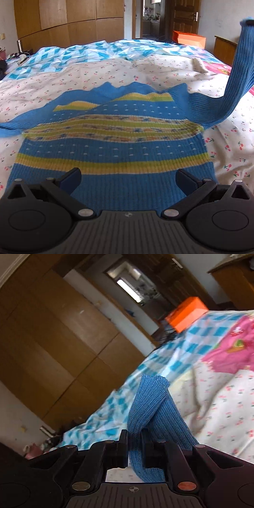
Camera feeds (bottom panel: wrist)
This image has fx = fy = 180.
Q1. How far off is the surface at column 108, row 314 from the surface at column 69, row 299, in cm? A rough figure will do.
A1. A string stretched from the surface at column 69, row 299 to the surface at column 108, row 314 would measure 69 cm.

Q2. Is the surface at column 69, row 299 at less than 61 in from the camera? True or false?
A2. false

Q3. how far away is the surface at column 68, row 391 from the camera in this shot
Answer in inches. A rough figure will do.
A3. In camera coordinates, the surface at column 68, row 391 has a depth of 93 in.

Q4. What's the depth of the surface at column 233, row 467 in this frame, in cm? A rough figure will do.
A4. The surface at column 233, row 467 lies at roughly 6 cm from the camera.

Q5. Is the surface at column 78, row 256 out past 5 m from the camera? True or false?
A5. false

